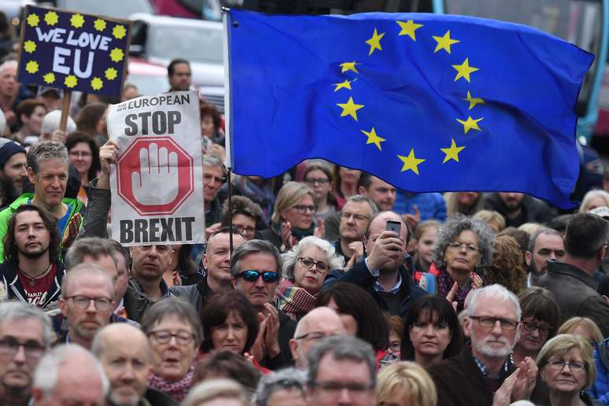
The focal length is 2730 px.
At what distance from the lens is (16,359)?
497 inches

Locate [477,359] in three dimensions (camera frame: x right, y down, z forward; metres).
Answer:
(1.04, 0.94, 16.40)

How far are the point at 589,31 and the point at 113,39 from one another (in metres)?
24.6

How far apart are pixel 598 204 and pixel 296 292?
611cm

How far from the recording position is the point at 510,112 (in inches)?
780

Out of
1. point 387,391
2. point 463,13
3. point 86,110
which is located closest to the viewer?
point 387,391

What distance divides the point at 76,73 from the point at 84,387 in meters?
10.9

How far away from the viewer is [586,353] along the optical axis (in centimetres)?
1678

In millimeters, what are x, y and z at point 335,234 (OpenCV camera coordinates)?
(268, 268, 23533)

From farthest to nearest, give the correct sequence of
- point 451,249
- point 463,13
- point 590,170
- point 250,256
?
point 463,13 → point 590,170 → point 451,249 → point 250,256

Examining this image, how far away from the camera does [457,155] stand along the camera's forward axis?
19.6 m

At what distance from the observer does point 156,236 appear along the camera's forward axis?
707 inches

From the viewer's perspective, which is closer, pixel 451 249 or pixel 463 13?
pixel 451 249

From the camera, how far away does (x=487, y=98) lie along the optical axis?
64.8ft

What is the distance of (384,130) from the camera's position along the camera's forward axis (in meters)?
19.5

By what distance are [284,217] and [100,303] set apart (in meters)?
9.18

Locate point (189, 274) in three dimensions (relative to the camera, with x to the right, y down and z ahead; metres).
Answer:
(-0.85, 0.52, 20.11)

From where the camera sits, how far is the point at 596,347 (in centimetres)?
1774

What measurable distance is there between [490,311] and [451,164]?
3.32 meters

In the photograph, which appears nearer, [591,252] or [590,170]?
[591,252]

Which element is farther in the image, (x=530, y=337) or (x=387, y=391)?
(x=530, y=337)

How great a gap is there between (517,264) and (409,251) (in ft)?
7.58

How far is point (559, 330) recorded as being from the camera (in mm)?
17780
